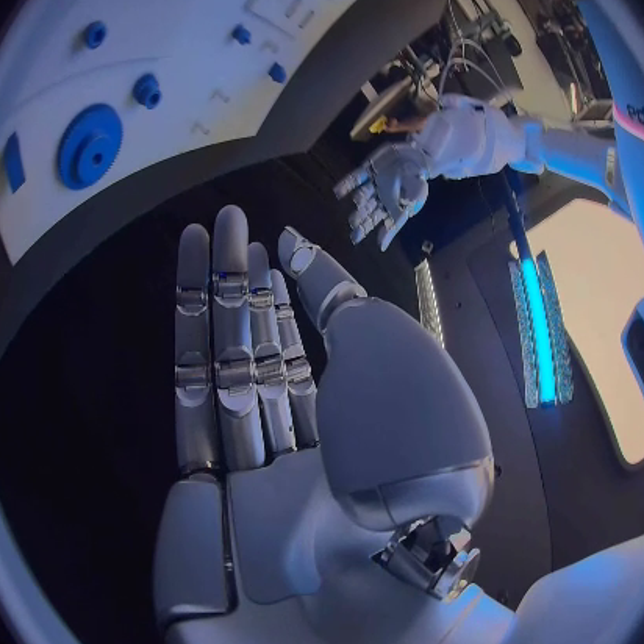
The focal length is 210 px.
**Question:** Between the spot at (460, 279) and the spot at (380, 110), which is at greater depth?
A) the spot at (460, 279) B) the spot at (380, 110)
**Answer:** A

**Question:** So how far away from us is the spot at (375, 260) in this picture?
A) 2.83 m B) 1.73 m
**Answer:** B

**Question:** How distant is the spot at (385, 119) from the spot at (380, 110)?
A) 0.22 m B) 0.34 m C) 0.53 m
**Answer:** B

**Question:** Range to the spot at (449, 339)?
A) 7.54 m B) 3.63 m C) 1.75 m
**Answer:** C

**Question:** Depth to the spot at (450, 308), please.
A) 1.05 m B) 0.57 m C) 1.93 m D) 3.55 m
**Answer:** C

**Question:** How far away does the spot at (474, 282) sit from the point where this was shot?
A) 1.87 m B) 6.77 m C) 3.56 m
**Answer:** A

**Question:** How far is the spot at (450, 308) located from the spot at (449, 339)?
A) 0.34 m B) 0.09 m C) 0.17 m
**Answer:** A

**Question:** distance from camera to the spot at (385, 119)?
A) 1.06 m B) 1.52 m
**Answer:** B

